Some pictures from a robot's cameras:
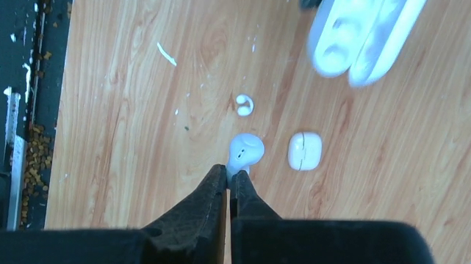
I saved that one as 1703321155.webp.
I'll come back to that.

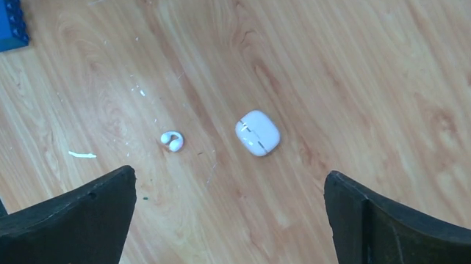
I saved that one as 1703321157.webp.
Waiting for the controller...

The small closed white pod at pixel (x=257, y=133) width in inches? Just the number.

1.8

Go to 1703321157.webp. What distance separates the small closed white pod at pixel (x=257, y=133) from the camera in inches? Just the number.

15.1

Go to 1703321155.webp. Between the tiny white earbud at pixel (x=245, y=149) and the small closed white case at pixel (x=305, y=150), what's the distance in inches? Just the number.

11.6

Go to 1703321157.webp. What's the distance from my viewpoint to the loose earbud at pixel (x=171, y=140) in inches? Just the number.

15.6

